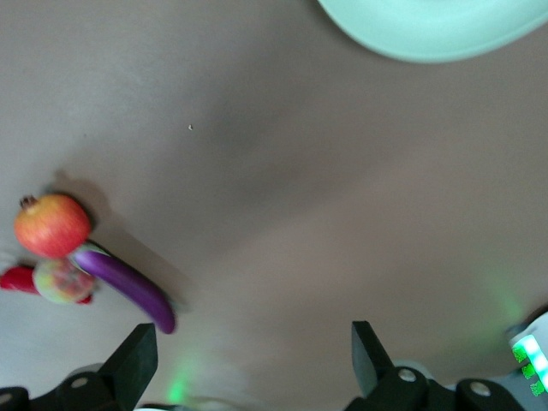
Working up from the photo's lower edge, would the pomegranate be met later than the eggplant?
yes

Shifting the gripper to the camera's right: is that moving closer to the eggplant?
no

Camera's-eye view: which sideways move, left or right, would risk hitting the pomegranate?
left

